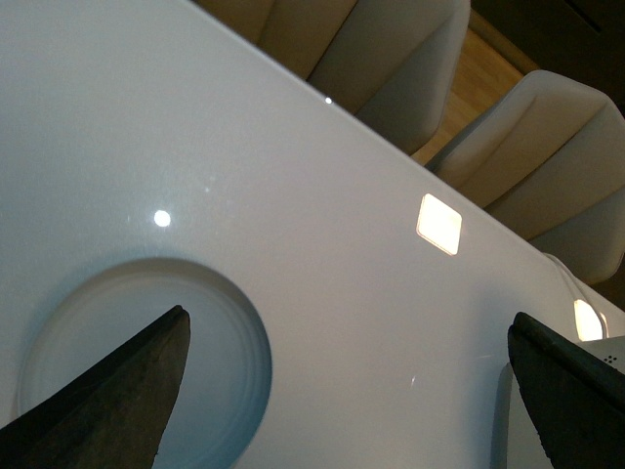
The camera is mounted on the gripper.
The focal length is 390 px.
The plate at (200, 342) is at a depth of 37cm.
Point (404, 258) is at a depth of 55cm.
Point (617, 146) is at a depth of 70cm.
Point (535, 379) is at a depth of 9cm.
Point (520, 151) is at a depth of 74cm.
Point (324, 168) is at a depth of 55cm.
